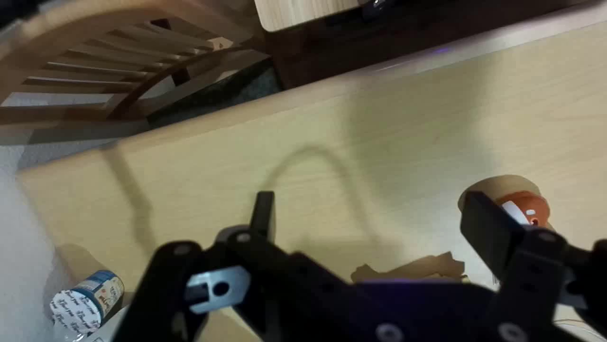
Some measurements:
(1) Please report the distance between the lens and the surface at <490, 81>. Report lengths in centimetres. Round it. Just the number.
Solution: 47
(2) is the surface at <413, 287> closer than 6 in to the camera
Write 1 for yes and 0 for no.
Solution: 1
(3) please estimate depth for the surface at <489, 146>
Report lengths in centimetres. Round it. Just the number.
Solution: 49
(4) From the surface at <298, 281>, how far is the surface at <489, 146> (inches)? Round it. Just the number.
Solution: 19
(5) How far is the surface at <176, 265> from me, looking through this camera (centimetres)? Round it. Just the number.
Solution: 10
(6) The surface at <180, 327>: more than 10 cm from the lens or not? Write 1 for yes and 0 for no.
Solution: 0
